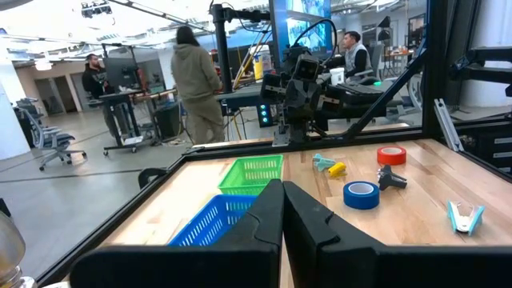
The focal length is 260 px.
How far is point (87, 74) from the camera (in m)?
3.631
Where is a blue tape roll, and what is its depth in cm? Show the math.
Location: (362, 202)
Edges: (344, 195), (378, 195)
Size in pixels = 378 − 344 = 34 px
Actual size ≈ 4.6 cm
Distance = focal length × actual size ÷ size in pixels = 260 × 4.6 ÷ 34 = 35.2 cm
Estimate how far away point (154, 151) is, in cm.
310.3
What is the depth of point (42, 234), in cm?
192.7
